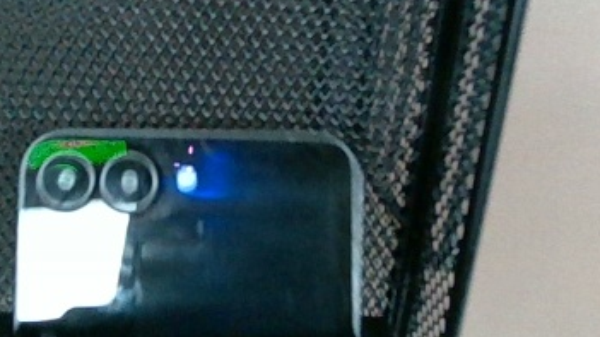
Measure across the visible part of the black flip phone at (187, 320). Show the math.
True size ~ 7.6 cm
Edge pixels: (17, 318), (358, 322)
Size in pixels = sqrt((358 - 17)**2 + (322 - 318)**2) = 341 px
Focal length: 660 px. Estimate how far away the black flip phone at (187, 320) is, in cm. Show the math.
Distance from the camera = focal length * true size / size in pixels = 660 * 7.6 / 341 = 14.7 cm
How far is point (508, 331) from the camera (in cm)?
33.0
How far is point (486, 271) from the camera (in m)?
0.32
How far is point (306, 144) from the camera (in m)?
0.15
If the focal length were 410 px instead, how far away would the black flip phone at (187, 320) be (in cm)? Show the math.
Distance from the camera = focal length * true size / size in pixels = 410 * 7.6 / 341 = 9.1 cm
